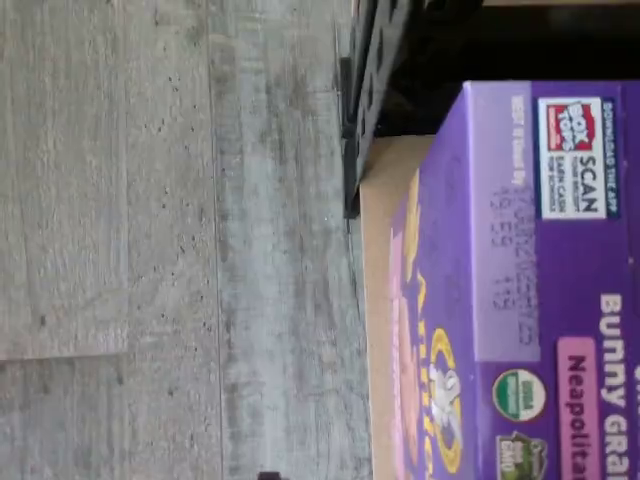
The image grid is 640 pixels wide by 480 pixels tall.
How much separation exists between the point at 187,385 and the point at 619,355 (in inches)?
12.14

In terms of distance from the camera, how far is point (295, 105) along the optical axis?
0.407m

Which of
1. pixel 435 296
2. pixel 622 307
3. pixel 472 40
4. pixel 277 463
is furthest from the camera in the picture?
pixel 277 463

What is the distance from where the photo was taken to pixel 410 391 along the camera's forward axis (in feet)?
0.668

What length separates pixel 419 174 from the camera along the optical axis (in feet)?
0.612

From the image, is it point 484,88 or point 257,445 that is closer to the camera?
point 484,88

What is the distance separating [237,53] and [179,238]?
0.431ft

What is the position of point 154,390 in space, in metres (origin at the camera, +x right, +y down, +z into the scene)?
(-0.109, 0.088, 0.380)

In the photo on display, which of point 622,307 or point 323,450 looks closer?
point 622,307

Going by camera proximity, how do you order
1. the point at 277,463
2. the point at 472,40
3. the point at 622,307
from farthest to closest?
the point at 277,463
the point at 472,40
the point at 622,307

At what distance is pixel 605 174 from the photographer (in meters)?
0.121

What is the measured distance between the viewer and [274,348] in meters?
0.387

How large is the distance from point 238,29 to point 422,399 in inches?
12.41

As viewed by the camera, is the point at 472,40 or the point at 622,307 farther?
the point at 472,40

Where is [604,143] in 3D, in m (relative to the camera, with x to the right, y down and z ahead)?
(0.055, -0.021, 0.121)

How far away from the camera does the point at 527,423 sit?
0.116m

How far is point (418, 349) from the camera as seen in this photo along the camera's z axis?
18.4 cm

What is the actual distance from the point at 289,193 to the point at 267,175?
1.9 cm

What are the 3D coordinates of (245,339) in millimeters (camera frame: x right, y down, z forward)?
(-53, 57, 387)

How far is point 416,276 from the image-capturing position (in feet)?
0.621

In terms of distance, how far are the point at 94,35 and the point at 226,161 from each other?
12.3 cm

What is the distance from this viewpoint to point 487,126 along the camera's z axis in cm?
12.3

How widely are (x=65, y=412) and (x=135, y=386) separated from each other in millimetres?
45
